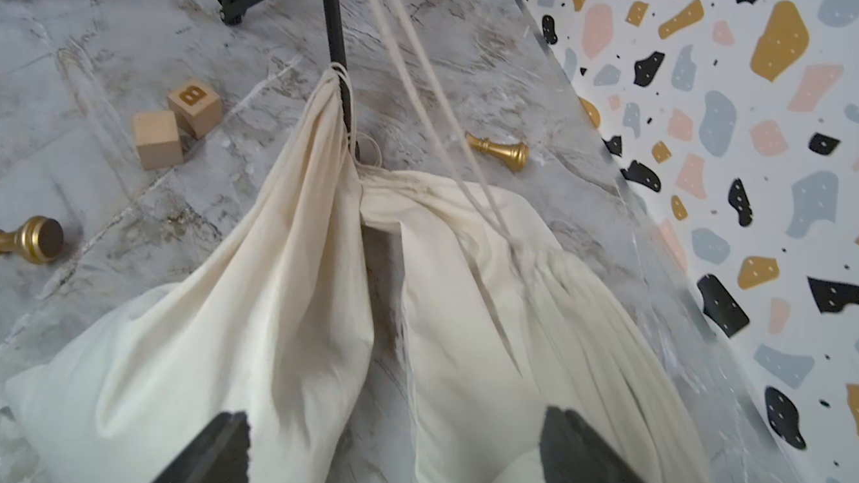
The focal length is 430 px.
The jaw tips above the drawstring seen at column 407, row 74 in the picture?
No.
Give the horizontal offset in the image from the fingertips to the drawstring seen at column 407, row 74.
Right: 0.5 cm.
